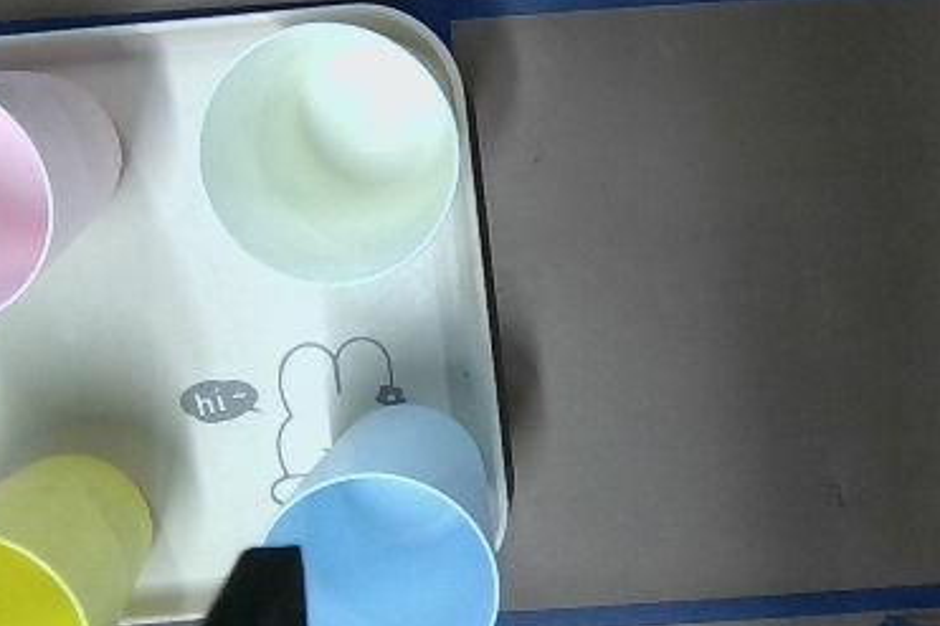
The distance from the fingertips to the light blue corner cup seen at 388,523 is 30.7 cm.
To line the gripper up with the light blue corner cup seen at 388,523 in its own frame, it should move 8.8 cm left and 11.6 cm down.
